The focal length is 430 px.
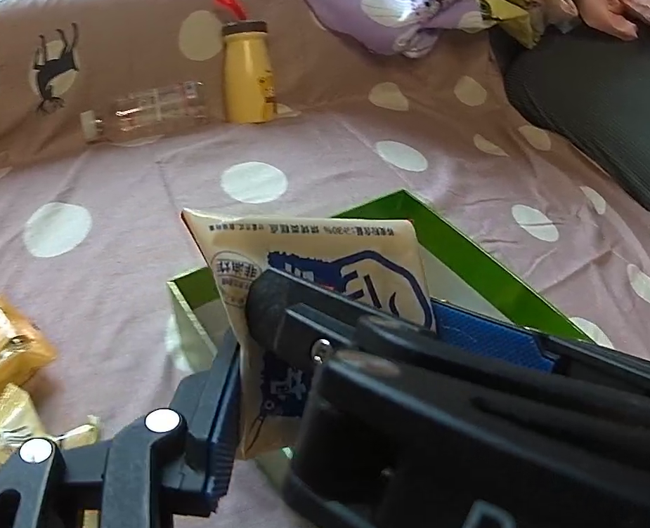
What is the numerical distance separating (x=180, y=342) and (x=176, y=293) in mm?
65

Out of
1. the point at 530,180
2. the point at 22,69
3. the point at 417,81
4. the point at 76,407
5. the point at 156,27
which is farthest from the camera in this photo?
the point at 417,81

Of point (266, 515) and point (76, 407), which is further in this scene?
point (76, 407)

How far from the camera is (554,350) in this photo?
0.111 meters

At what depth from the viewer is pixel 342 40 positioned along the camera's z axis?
561mm

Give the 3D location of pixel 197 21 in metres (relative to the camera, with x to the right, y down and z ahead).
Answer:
(-0.166, -0.313, 0.479)

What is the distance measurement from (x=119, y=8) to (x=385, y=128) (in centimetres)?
39.2

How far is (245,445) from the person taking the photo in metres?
0.105

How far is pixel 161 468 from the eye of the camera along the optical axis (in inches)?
2.77

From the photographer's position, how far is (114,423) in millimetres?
234

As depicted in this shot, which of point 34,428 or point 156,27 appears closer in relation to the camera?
point 34,428

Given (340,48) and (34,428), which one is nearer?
(34,428)

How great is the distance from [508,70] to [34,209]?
2.761 feet

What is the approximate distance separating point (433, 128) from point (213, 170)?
0.347 meters

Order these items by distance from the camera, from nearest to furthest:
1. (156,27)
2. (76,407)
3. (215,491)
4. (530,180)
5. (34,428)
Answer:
(215,491)
(34,428)
(76,407)
(156,27)
(530,180)

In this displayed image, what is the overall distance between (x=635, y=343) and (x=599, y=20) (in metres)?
0.599

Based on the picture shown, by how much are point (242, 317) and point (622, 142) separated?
0.770 meters

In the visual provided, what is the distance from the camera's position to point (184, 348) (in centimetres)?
27.5

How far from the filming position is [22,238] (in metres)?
0.317

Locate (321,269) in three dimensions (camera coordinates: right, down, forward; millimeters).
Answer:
(-1, 2, 125)

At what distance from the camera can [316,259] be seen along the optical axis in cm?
12.5

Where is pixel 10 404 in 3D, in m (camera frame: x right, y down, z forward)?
(-0.184, 0.088, 0.196)

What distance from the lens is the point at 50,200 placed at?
0.357 metres
